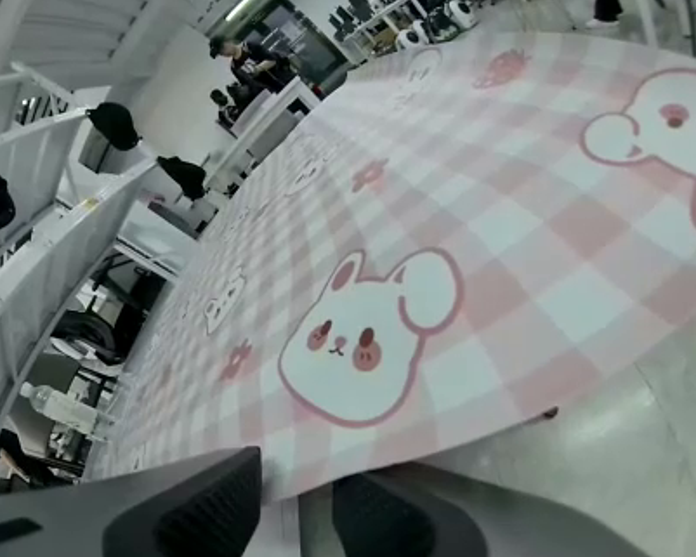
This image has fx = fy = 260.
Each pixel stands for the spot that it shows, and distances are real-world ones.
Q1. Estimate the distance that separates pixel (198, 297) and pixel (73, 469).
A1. 1.226 meters

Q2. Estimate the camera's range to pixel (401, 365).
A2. 0.092 meters

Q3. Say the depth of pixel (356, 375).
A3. 0.098 meters

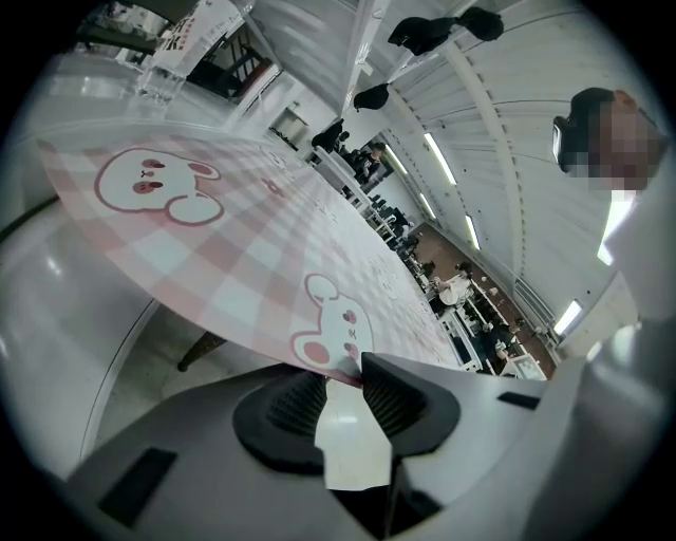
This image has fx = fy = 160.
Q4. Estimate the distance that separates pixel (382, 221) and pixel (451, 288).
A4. 2.684 meters

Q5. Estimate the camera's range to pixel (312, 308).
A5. 0.109 meters

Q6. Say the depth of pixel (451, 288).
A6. 2.368 meters

